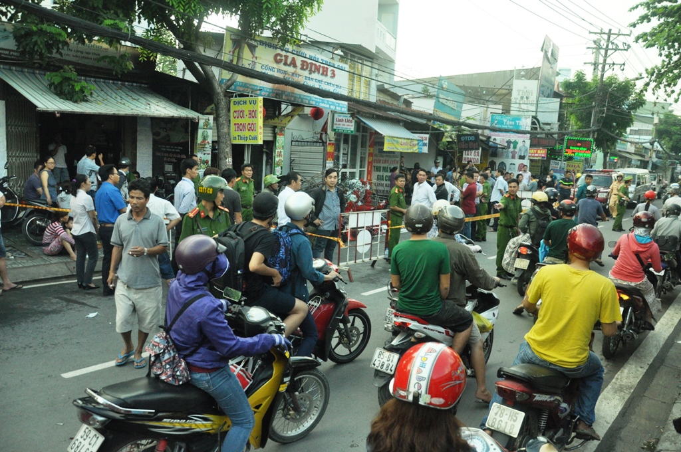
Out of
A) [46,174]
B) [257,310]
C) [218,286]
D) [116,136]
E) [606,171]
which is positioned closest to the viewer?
[257,310]

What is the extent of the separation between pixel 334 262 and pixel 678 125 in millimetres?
64104

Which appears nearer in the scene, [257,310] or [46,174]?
[257,310]

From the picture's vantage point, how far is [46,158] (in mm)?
12422

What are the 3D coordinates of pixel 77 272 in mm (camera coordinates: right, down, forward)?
(-3736, 657, 7793)

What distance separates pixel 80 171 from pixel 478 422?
31.8ft

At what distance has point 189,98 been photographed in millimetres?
14273

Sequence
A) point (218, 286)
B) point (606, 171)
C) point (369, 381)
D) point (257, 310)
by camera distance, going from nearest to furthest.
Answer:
point (257, 310), point (218, 286), point (369, 381), point (606, 171)

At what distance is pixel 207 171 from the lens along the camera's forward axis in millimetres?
8789

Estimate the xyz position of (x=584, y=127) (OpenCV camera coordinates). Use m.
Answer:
(16.72, -6.76, 37.53)

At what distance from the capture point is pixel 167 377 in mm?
2957

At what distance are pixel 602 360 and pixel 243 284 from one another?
14.1 ft

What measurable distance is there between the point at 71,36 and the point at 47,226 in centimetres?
398

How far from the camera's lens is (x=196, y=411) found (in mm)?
3074

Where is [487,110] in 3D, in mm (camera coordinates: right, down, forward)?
(9490, -7433, 35344)

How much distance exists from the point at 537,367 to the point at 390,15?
86.7 ft

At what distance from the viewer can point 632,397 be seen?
530 centimetres

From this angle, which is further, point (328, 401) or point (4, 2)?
point (4, 2)

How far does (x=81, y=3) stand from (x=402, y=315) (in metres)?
10.3

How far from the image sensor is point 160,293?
5.21 m

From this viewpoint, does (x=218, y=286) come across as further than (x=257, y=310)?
Yes

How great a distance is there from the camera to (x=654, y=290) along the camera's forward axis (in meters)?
6.67

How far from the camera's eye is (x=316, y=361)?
13.0 ft
